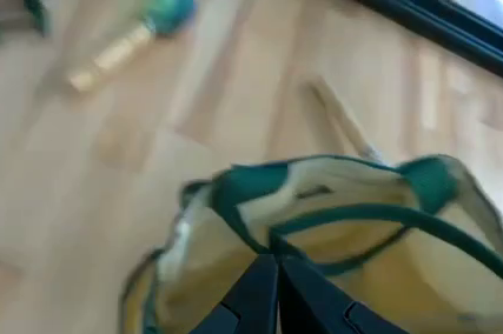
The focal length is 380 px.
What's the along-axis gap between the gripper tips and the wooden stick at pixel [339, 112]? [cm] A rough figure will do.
~29 centimeters
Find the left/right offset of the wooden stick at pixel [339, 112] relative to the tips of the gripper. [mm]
Right: 81 millimeters
